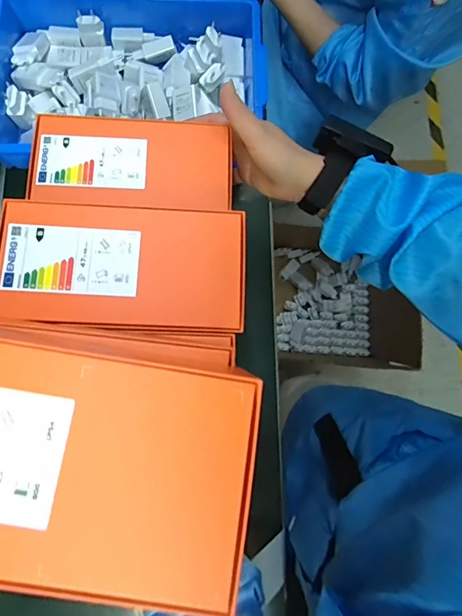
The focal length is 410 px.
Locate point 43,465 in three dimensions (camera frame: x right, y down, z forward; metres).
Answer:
(-0.077, 0.061, 0.176)

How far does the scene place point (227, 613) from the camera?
186mm

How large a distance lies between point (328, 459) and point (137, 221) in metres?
0.420

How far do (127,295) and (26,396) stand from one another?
12.5 centimetres

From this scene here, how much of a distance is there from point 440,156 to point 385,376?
76.2cm

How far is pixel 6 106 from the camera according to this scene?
19.46 inches

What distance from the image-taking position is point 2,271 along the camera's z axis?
0.279m

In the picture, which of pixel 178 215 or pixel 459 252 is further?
pixel 459 252

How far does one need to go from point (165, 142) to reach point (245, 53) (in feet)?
1.027

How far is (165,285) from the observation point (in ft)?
0.976

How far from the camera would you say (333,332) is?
1273mm

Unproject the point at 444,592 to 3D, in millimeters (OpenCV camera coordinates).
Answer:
(102, 132, 240)

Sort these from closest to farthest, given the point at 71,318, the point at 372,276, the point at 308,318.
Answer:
the point at 71,318 → the point at 372,276 → the point at 308,318

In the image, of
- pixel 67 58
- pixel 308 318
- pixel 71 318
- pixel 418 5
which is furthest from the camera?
pixel 308 318

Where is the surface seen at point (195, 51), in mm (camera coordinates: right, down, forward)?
(-47, -352, 502)

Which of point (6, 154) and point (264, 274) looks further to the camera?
point (264, 274)

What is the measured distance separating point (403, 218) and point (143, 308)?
0.219 metres

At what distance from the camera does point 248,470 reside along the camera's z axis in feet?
0.624

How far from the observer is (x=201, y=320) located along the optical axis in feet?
0.977

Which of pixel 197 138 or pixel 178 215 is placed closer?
pixel 178 215

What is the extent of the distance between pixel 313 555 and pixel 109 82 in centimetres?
60.5

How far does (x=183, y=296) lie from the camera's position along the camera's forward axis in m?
0.299

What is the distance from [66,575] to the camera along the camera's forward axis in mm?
178
